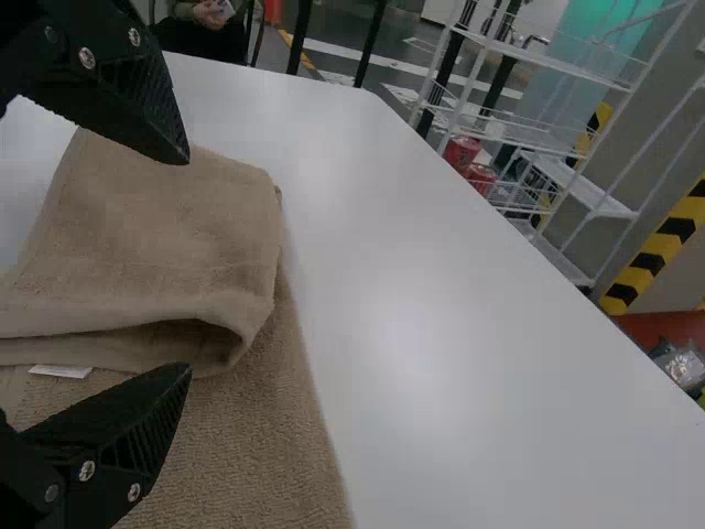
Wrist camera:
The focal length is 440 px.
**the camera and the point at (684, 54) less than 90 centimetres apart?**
Nope.

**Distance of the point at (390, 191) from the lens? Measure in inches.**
21.5 inches.

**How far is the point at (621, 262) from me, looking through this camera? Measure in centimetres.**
202.4 centimetres.

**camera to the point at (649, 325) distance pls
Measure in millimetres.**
2128 millimetres.

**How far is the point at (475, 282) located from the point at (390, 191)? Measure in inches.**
6.9 inches.

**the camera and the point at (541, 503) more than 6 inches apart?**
Yep.

